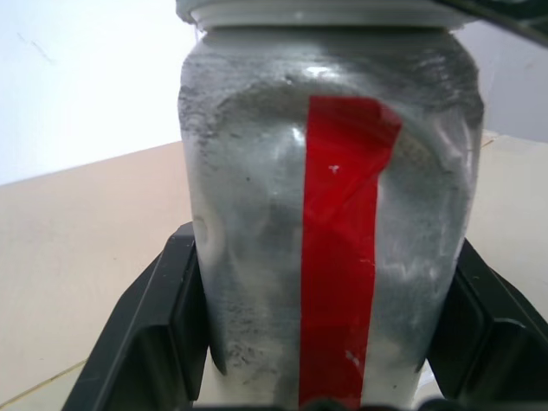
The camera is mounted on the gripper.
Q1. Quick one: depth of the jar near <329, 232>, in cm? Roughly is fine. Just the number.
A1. 5

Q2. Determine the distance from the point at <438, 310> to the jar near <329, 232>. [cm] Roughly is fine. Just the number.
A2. 3

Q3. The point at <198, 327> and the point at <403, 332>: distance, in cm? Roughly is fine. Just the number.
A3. 4

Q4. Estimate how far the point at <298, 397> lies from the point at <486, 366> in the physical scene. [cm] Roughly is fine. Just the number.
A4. 4

